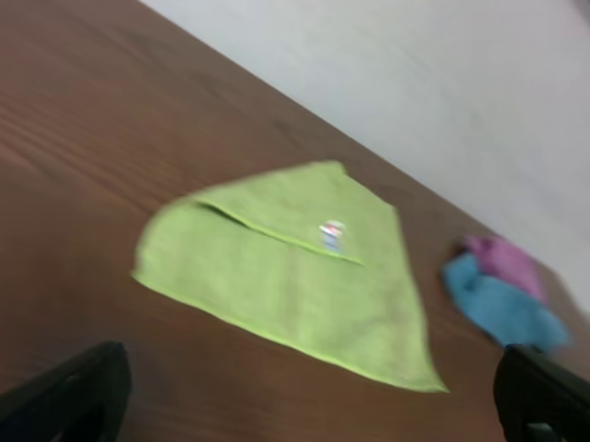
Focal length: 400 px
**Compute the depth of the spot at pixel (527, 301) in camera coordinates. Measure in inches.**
23.0 inches.

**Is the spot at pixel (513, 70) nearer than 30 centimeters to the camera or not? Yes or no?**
No.

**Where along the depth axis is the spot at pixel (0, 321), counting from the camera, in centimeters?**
20.3 centimeters.

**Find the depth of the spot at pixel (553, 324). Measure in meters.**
0.624 meters.

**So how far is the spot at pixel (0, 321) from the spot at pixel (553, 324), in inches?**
28.1 inches.

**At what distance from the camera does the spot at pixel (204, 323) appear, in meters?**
0.275 meters.

